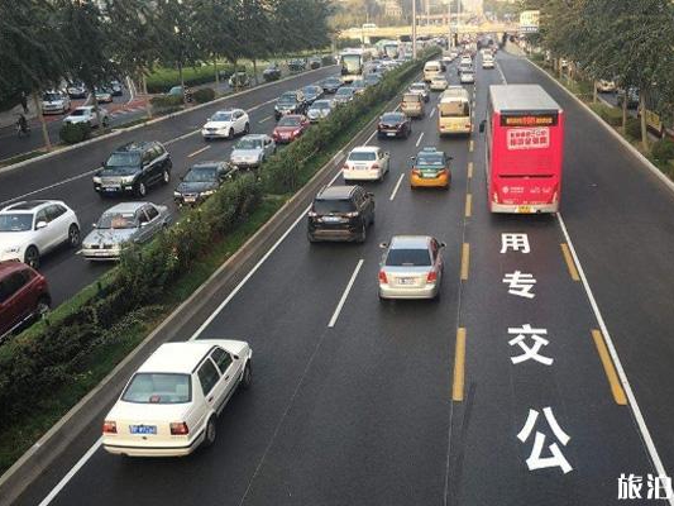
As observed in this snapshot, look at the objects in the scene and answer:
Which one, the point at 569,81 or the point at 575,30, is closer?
the point at 575,30

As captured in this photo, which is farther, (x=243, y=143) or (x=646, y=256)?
(x=243, y=143)

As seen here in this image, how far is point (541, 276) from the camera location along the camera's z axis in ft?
65.9

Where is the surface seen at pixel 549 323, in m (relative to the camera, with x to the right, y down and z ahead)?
(5.12, 1.69, 16.83)

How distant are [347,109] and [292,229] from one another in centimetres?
2082

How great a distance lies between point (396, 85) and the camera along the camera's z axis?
6625cm

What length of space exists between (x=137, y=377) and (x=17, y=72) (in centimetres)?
3240

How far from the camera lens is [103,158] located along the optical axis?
136 feet

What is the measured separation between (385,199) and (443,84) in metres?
44.2

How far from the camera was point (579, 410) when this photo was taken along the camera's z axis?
12.9 metres

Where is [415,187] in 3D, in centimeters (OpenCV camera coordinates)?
(350, -291, 3113)

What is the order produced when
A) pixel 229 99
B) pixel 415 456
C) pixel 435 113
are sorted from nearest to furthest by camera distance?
pixel 415 456 < pixel 435 113 < pixel 229 99

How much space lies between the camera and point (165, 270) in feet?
60.8

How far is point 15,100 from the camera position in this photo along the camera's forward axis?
165ft

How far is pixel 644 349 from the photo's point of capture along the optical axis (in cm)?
1534

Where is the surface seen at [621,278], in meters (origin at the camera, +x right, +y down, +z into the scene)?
(8.02, 0.73, 19.71)

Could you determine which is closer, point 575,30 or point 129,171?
point 129,171

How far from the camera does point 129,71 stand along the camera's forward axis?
52.0 m

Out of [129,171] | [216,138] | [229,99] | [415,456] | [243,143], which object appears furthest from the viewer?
[229,99]

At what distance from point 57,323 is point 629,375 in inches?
467

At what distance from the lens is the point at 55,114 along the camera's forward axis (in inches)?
2480

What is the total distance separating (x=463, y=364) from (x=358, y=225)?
9288 millimetres

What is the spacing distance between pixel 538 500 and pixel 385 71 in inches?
2687
